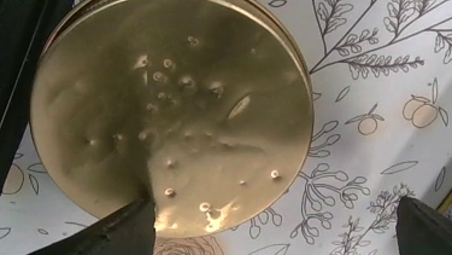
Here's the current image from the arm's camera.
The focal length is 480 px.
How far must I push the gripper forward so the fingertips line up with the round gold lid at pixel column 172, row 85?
1.7 cm.
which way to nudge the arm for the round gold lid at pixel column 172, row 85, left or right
Left.
